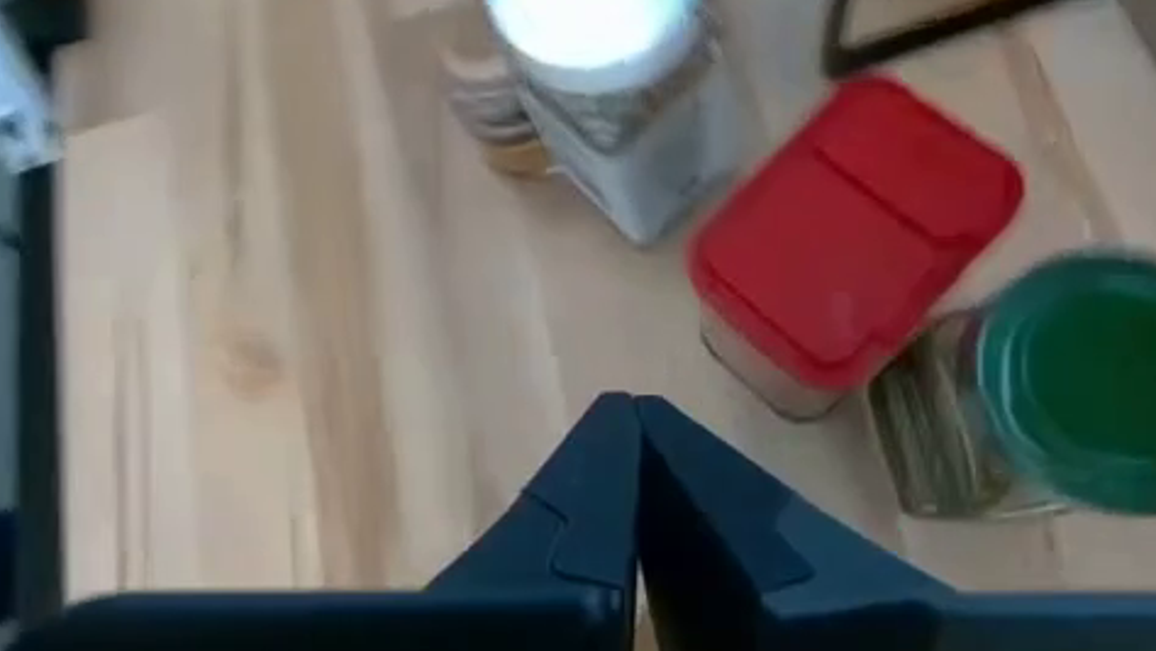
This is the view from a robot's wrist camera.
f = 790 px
### Find the depth of the red tin. (in millimetres) No need to be exact. Reply in plain English.
The camera sees the red tin at a depth of 165 mm.

### Would a ruler show the red tin as wider than 90 mm?
No.

### How much does the red tin measure along its longest side, in millimetres? No need to be exact. Reply in plain English.
Physically, the red tin is about 64 mm in length.

